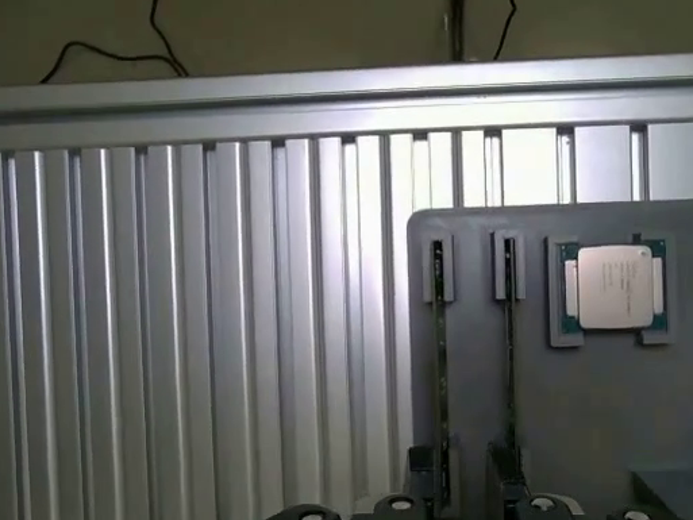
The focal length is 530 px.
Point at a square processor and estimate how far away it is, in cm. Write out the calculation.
Location: (613, 272)
Endpoints: (614, 246), (617, 329)
Size in the image = √((617 − 614)² + (329 − 246)²) = 83 px
Physical size ≈ 4.2 cm
Distance from the camera = focal length × physical size ÷ size in the image = 530 × 4.2 ÷ 83 = 26.8 cm
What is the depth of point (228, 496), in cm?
30.2
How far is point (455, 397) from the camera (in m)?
0.287
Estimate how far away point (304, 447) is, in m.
0.300
